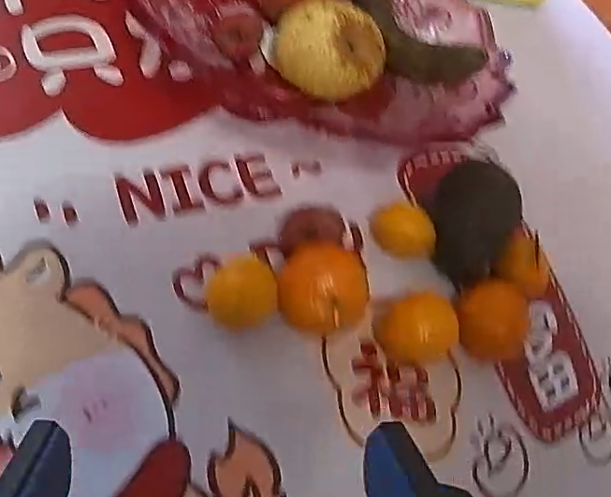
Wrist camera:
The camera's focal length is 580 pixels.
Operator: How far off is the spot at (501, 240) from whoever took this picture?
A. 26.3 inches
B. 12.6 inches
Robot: B
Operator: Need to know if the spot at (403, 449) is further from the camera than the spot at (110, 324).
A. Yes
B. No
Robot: B
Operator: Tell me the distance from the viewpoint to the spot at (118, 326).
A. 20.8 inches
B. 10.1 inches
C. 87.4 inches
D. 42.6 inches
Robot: B
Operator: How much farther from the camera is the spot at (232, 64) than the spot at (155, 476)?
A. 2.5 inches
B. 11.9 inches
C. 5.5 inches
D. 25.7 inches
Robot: C
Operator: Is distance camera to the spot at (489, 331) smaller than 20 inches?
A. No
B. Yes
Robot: B
